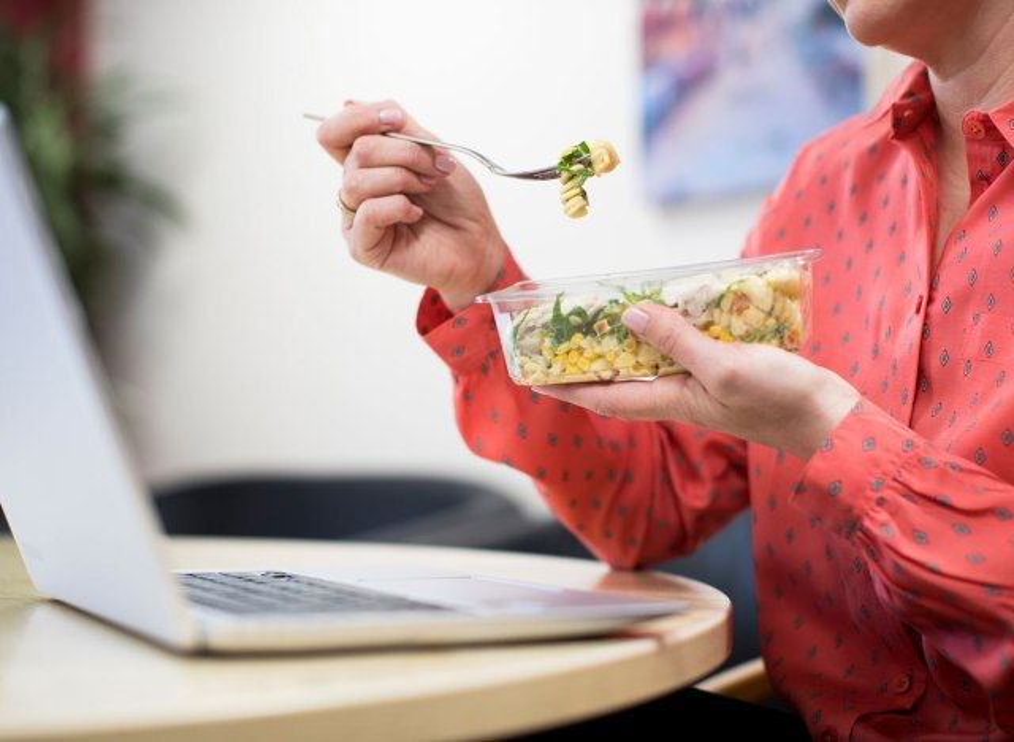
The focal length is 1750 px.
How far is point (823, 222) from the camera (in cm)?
118.1
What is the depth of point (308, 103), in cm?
264.4
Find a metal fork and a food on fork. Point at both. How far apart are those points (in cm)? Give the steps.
Metal fork: at (477, 156), depth ≈ 107.9 cm
Food on fork: at (582, 172), depth ≈ 104.2 cm
Offset in the image plane ≈ 6.4 cm
Depth offset = 107.9 − 104.2 = 3.7 cm
Distance = √(offset in the image plane² + depth offset²) = √(6.4² + 3.7²) = 7.4 cm
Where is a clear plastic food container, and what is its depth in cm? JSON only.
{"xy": [618, 354], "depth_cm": 93.6}
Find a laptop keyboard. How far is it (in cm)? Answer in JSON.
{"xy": [285, 595], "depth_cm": 82.5}
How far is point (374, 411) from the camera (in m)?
2.527
